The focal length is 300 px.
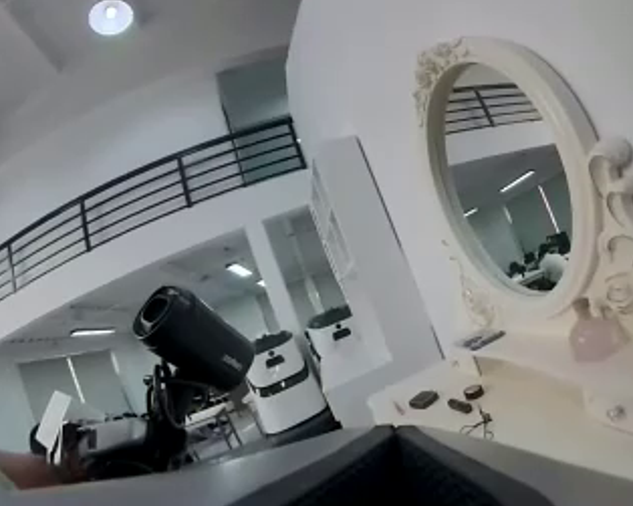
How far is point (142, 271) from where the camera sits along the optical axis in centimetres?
388.7

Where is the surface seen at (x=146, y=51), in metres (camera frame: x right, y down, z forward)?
(-2.922, -3.287, 4.512)

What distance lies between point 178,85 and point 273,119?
1.728 m

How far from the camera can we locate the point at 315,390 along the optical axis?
8.903ft

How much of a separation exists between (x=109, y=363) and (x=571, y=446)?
7.559 metres

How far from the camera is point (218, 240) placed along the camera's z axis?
3.919 metres

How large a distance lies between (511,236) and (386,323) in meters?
0.882

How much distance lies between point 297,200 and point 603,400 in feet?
12.045

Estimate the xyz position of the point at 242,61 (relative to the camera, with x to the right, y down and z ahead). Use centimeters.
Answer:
(-125.3, -299.5, 455.5)

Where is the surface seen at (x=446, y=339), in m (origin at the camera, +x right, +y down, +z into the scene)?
(0.589, 0.400, 1.278)

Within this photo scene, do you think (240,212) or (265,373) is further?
(240,212)

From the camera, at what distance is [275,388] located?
2.619m

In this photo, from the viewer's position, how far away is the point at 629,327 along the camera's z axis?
1.074 ft

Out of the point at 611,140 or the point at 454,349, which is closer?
the point at 611,140

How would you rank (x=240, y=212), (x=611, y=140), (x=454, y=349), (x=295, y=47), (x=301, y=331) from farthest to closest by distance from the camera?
(x=240, y=212) → (x=301, y=331) → (x=295, y=47) → (x=454, y=349) → (x=611, y=140)

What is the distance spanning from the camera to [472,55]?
1.724 feet

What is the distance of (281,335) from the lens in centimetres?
291.1

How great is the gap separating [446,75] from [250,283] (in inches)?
193.37

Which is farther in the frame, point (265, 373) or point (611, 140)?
point (265, 373)

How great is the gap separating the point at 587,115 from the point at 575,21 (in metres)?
0.156

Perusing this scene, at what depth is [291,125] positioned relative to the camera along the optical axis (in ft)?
13.633

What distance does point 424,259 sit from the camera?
1.238 m

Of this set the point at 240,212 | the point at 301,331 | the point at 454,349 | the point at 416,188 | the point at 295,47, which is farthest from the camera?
the point at 240,212
